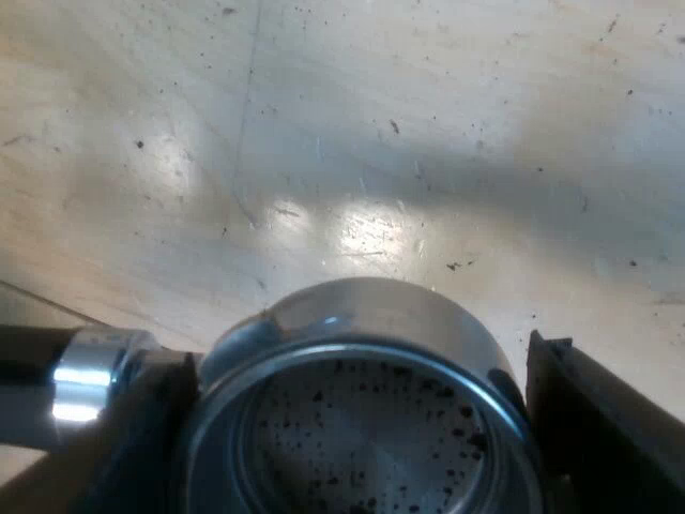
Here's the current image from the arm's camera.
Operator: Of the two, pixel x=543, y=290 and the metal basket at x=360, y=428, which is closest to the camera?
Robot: The metal basket at x=360, y=428 sits closer.
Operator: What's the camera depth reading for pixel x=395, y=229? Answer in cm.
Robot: Its depth is about 25.0 cm.
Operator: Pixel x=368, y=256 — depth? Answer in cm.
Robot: 25.6 cm from the camera.
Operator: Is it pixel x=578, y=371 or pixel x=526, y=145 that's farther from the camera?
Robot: Probably pixel x=526, y=145.
